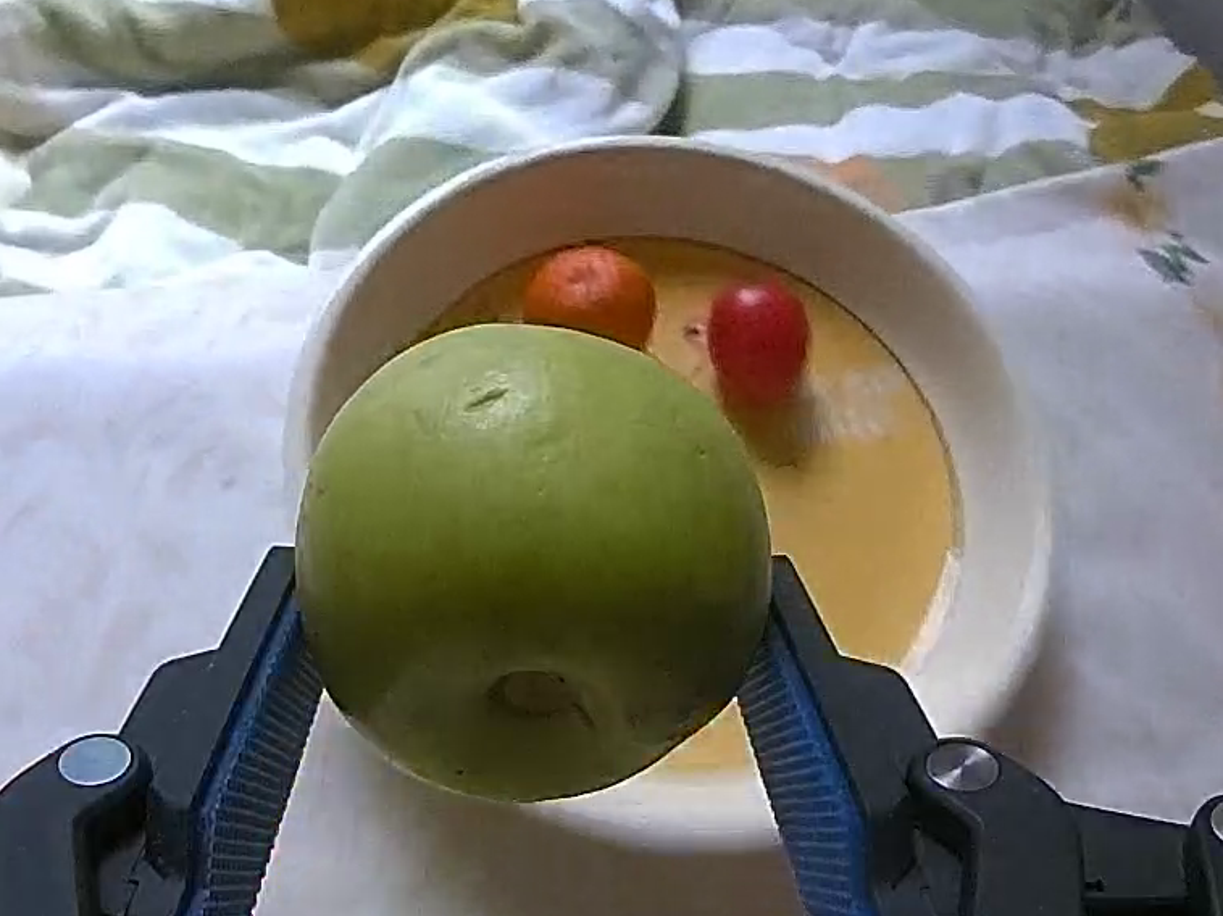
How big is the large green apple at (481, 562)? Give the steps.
Real size: about 4.7 cm
Opposite edges: (297, 562), (768, 562)
Apparent size = 768 - 297 = 471 px
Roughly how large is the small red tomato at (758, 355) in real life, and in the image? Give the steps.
Real size: about 3.4 cm
Opposite edges: (758, 283), (758, 407)
Apparent size = 407 - 283 = 124 px
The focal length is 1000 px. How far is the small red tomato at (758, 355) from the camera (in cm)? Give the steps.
Depth = focal length * real size / apparent size = 1000 * 3.4 / 124 = 27.4 cm
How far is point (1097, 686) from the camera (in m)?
0.238
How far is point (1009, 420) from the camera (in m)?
0.254
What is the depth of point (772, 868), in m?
0.208
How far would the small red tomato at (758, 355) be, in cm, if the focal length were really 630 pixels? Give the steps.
Depth = focal length * real size / apparent size = 630 * 3.4 / 124 = 17.3 cm
